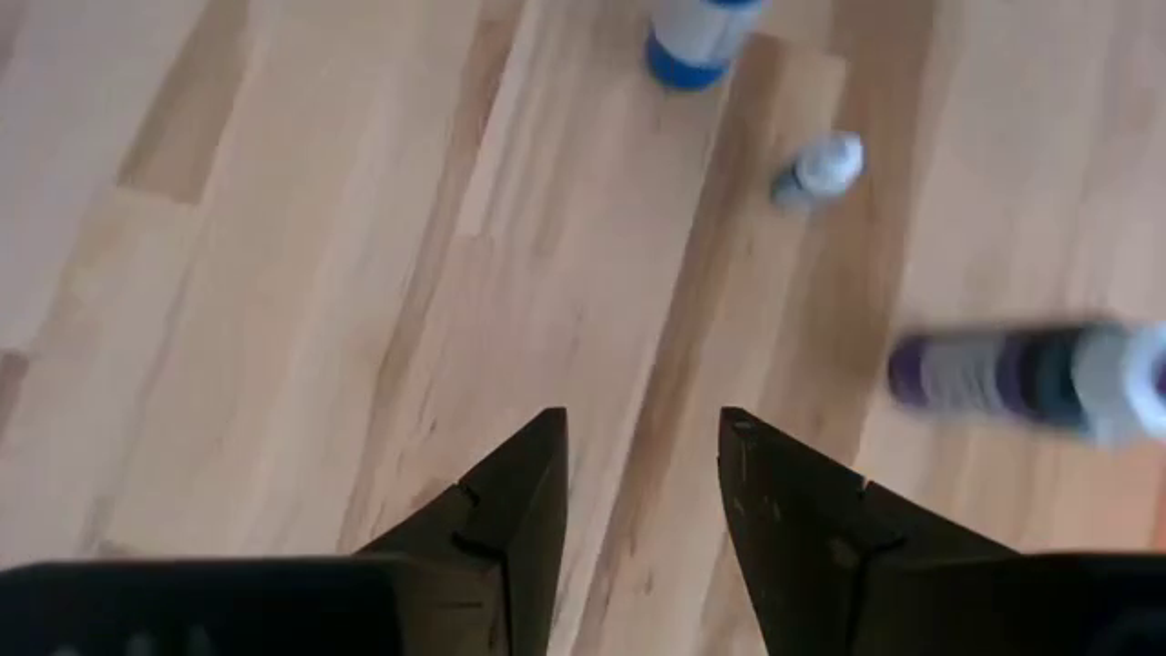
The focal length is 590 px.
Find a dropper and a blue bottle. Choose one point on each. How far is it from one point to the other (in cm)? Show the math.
Dropper: pixel (818, 168), depth ≈ 19.7 cm
Blue bottle: pixel (693, 42), depth ≈ 19.7 cm
Gap across the image ≈ 6.0 cm
Depth gap = 19.7 - 19.7 = 0.0 cm
Straight-line distance = sqrt(gap across the image^2 + depth gap^2) = sqrt(6.0^2 + 0.0^2) = 6.0 cm
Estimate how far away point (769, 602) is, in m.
0.082
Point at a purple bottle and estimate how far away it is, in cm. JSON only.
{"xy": [1021, 372], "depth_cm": 16.7}
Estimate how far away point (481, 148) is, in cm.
22.6
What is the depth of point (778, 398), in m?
0.229
